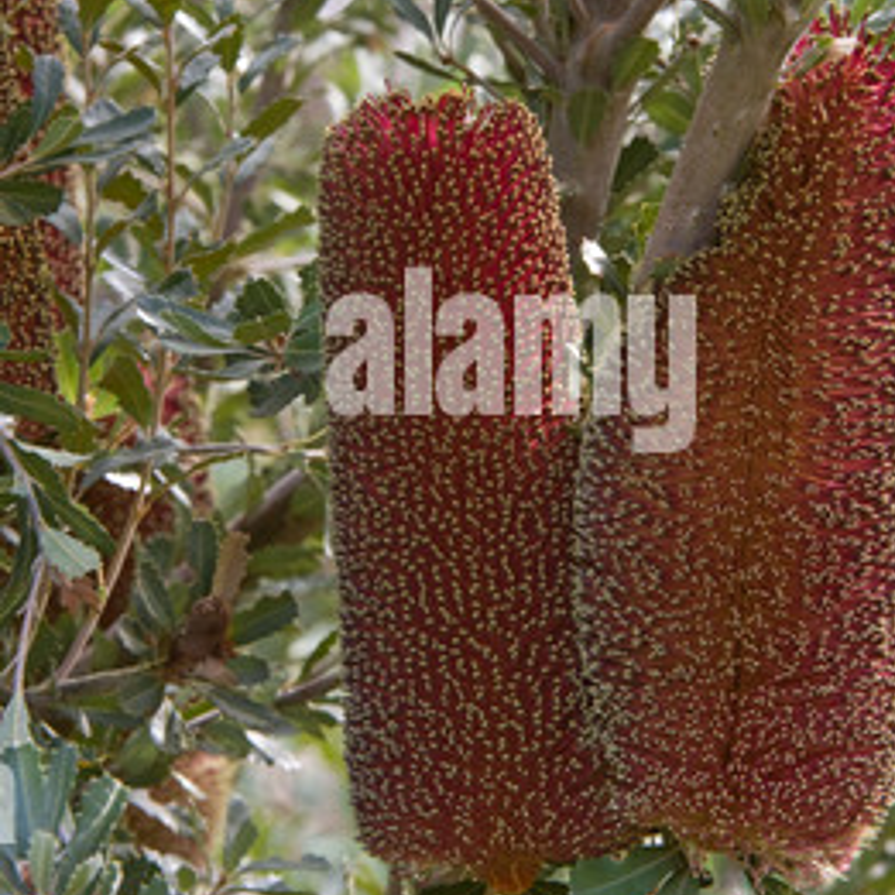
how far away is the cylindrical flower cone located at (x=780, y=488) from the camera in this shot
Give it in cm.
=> 84.8 cm
